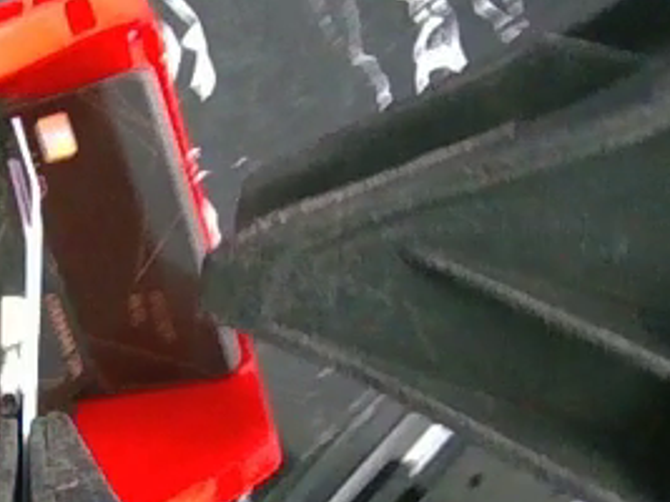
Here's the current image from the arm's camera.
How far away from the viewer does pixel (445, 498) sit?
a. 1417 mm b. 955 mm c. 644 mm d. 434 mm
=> d
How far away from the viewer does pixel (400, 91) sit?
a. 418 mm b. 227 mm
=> a
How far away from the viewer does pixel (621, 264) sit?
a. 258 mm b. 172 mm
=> b
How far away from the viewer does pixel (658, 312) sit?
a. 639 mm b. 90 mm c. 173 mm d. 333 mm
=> c
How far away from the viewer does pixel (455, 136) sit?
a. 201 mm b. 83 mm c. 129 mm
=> a
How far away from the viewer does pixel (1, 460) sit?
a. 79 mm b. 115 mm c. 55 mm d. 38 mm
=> b
